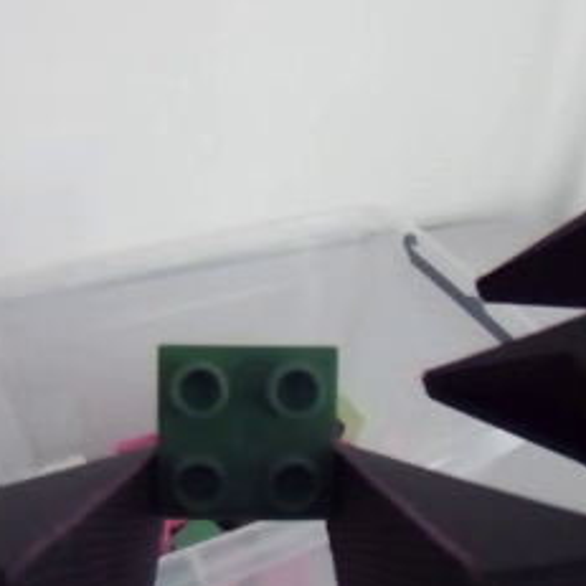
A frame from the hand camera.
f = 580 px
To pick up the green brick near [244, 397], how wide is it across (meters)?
I'd put it at 0.031 meters.
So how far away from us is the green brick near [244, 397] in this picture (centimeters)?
Roughly 10.0 centimeters.
